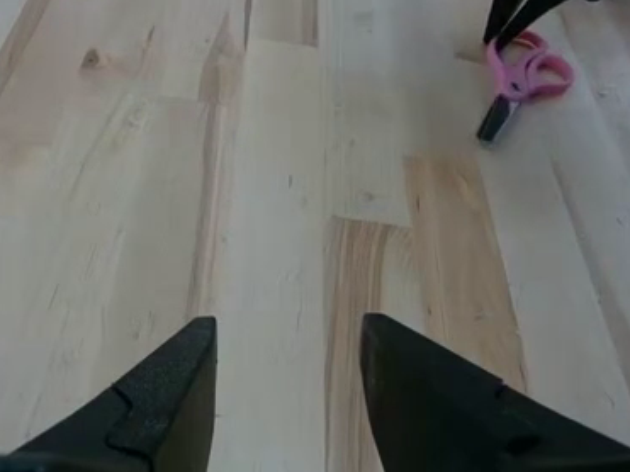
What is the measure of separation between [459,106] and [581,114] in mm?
80

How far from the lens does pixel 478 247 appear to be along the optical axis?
272mm

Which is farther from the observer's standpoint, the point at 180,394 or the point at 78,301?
the point at 78,301

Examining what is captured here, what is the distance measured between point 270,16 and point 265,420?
25.0 centimetres

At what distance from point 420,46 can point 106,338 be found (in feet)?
0.877

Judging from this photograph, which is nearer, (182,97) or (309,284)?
(309,284)

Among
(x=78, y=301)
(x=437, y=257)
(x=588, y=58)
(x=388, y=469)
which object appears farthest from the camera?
(x=588, y=58)

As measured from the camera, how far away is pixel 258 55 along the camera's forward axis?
317 millimetres

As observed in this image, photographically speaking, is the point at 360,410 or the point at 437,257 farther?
the point at 437,257

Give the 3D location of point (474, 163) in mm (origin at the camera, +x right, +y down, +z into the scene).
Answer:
(83, -38, 305)

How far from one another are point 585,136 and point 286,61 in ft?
0.588

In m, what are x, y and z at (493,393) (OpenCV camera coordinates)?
(0.023, 0.021, 0.075)

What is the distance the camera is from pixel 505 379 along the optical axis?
9.18 inches

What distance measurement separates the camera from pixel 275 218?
0.251 m

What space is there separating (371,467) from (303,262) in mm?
87

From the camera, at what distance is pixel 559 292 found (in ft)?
0.877

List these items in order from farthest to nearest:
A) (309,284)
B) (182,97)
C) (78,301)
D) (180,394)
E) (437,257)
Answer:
(182,97)
(437,257)
(309,284)
(78,301)
(180,394)

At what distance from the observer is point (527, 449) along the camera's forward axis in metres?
0.061

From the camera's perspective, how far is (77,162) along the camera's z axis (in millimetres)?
242

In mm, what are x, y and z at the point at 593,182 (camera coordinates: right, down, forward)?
(149, -29, 320)

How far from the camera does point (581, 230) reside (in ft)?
0.969

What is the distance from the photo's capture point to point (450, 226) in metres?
0.275

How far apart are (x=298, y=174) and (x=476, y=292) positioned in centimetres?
9.8
